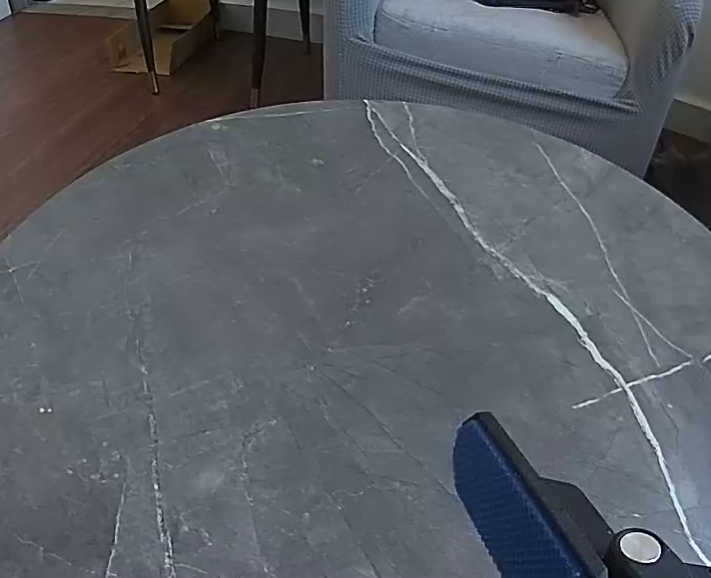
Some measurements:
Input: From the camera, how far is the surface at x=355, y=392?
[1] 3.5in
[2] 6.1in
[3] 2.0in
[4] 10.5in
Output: 4
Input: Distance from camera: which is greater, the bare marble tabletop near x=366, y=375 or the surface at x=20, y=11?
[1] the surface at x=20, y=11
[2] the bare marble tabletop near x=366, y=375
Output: 1
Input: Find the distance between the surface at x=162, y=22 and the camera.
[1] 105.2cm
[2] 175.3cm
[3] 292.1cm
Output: 2
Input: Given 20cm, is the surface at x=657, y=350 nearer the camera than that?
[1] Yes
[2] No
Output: 2
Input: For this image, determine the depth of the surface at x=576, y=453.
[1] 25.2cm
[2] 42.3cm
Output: 1
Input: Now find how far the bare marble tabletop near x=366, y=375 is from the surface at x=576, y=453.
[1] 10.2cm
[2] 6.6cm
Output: 1
